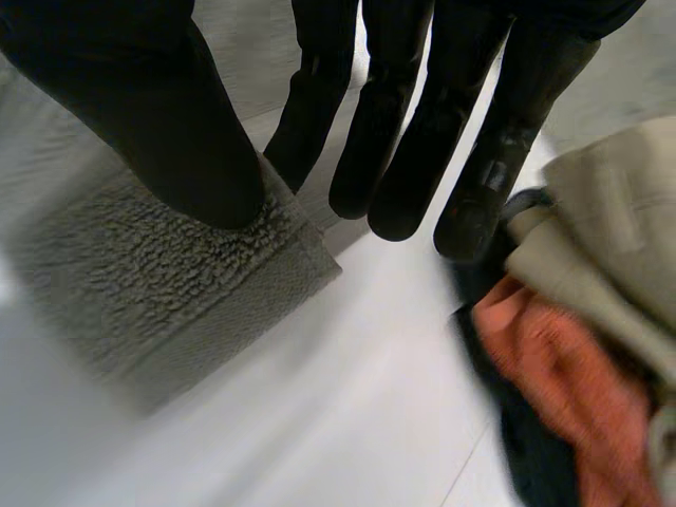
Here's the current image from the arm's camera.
Along the camera's viewing axis, point 369,400 is 9.5 in out.
Seen from the camera, point 657,283 lies at a depth of 7.8 in.
Point 41,469 has a depth from the camera of 5.8 in.
The 3D distance between point 369,400 and point 340,231 comes to 4.2 in.
From the look of it, point 549,368 is 9.2 in from the camera.
The distance of point 41,469 from point 343,350 is about 5.8 in.
